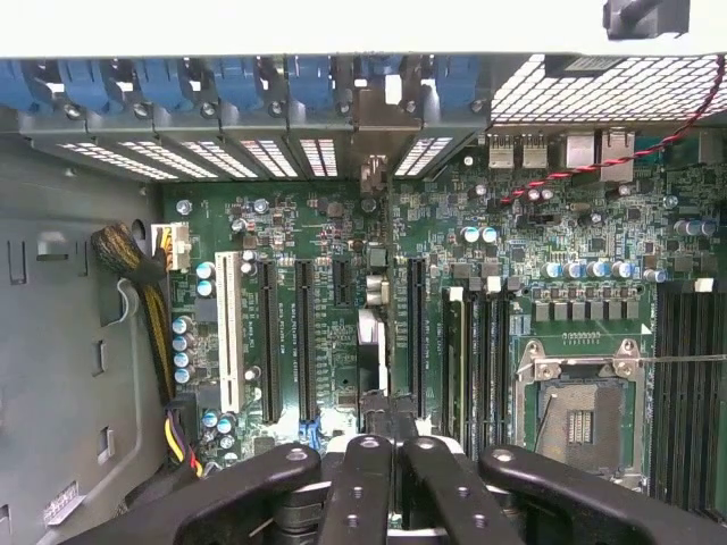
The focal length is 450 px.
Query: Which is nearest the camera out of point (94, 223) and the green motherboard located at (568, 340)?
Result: point (94, 223)
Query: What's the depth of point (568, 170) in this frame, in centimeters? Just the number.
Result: 22.6
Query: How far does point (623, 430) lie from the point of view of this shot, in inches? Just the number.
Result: 10.1
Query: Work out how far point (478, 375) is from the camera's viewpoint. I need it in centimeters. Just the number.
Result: 25.2
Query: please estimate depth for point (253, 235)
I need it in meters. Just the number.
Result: 0.244
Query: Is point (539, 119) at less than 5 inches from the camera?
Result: No.
